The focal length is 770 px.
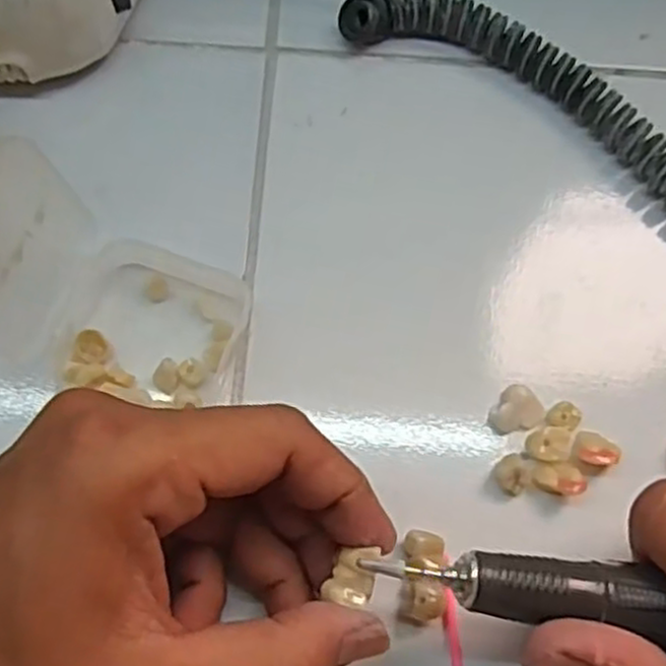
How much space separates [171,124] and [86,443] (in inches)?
6.27

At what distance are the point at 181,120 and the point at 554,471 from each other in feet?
0.612

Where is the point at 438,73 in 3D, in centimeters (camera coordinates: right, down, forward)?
(4.0, -10.2, 31.2)

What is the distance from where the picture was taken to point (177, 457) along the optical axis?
18.1 cm

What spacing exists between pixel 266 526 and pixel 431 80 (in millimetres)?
187

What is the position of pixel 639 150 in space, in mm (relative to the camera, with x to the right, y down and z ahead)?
(108, -66, 291)

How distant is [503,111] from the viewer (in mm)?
307

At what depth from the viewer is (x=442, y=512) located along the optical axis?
0.252m

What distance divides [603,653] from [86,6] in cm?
26.1

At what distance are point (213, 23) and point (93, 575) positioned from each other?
227 millimetres

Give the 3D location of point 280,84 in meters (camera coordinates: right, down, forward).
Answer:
(-0.022, -0.097, 0.303)

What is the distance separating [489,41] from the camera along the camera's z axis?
0.304 metres

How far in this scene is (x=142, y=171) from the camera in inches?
11.22

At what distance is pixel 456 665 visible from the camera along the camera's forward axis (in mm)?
238

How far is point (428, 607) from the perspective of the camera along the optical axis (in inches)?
9.34

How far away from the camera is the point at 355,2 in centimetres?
30.0

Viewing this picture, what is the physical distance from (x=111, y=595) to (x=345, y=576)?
68 millimetres

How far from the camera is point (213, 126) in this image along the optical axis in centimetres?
29.6
